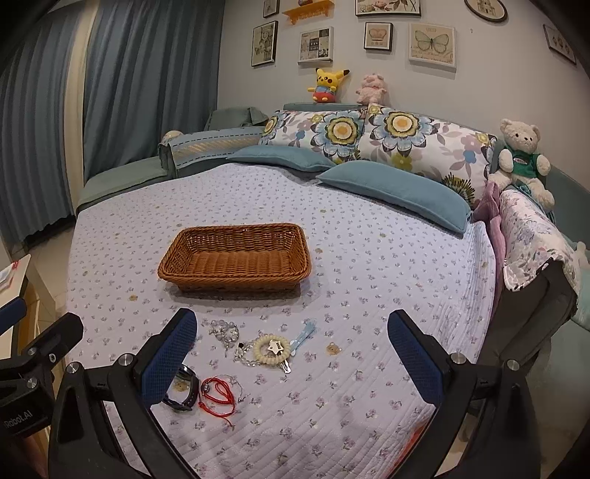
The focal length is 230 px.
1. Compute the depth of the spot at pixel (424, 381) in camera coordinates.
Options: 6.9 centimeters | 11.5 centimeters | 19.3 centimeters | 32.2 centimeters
6.9 centimeters
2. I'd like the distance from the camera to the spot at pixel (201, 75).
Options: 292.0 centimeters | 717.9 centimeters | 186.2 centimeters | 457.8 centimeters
186.2 centimeters
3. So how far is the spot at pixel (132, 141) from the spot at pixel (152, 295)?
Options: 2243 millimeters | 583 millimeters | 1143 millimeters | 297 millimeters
2243 millimeters
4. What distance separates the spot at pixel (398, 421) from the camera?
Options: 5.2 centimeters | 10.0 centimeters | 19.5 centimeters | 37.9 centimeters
19.5 centimeters
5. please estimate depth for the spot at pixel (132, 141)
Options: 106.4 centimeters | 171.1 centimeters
171.1 centimeters
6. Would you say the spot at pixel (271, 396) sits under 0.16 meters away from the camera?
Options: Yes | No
No
